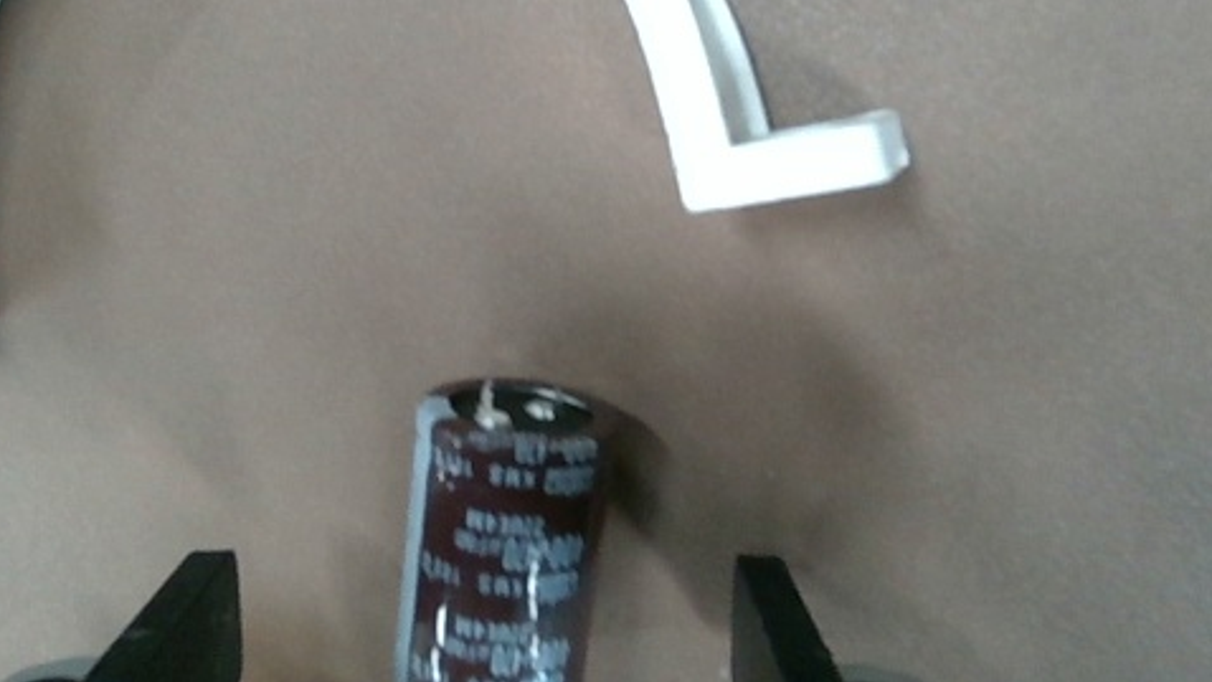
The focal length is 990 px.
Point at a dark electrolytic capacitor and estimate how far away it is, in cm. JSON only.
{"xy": [500, 559], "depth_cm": 13.6}
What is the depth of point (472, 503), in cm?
13.6
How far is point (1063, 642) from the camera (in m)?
0.141
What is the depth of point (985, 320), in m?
0.138
